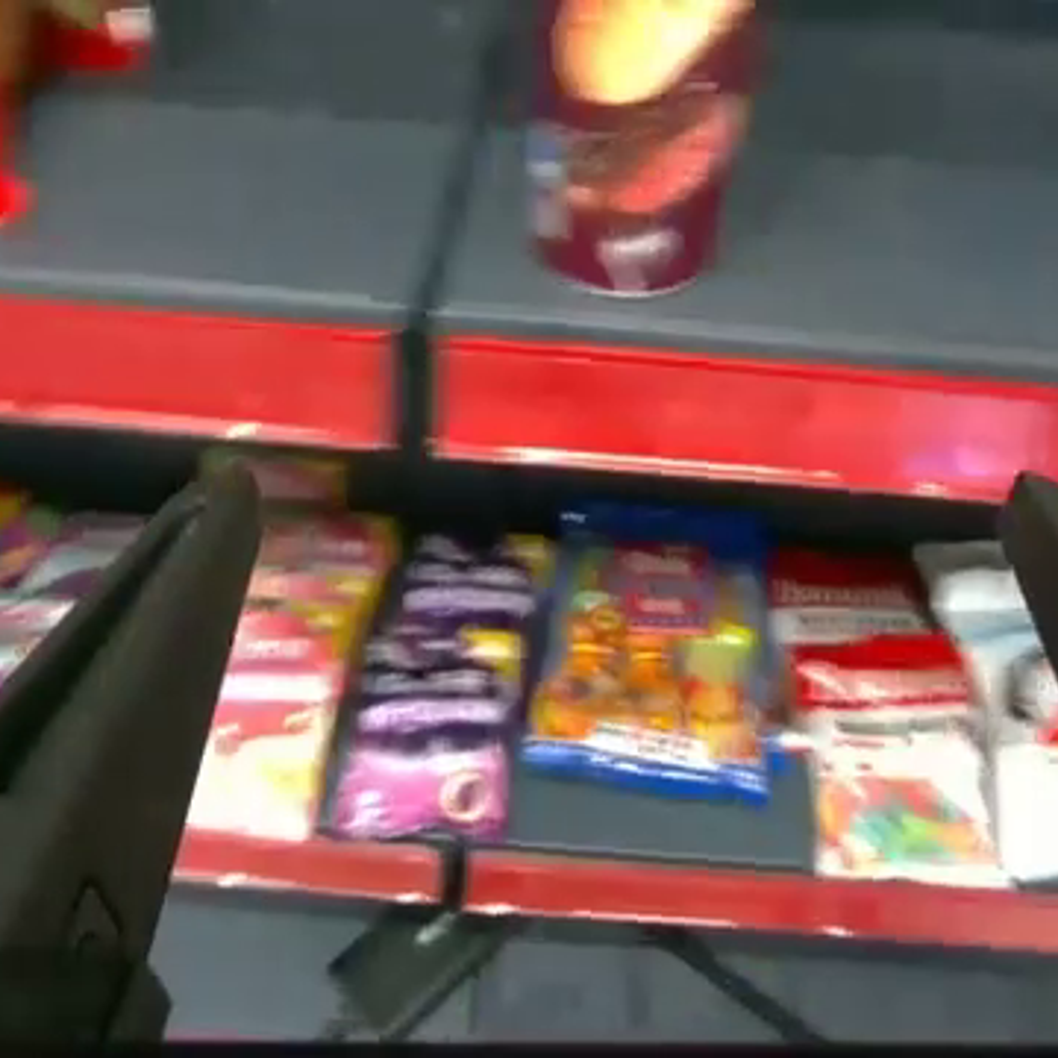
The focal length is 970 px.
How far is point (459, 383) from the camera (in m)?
0.317
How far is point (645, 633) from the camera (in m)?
0.700
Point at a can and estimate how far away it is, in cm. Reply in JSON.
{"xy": [648, 60], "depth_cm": 27.1}
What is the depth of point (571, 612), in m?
0.707
